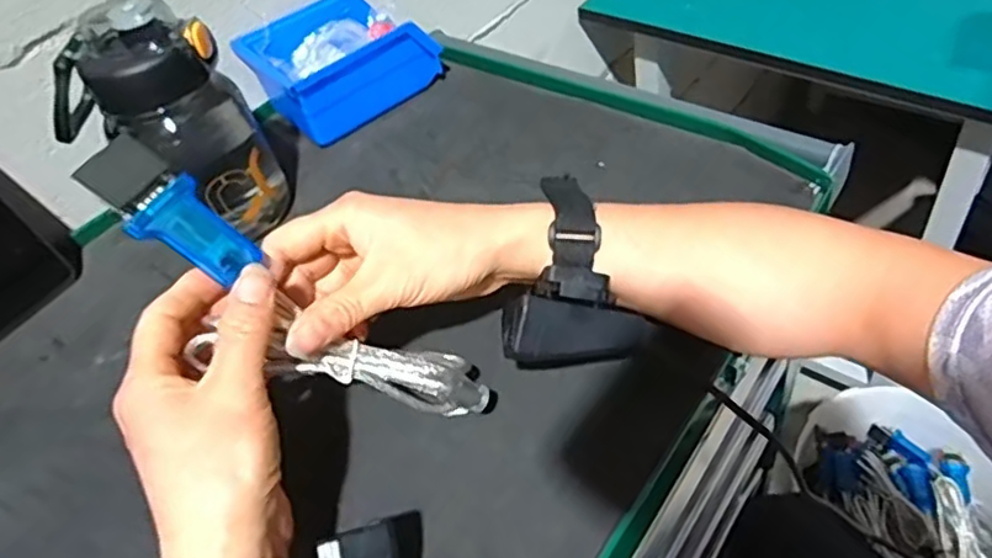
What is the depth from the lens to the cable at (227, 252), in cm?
34.6
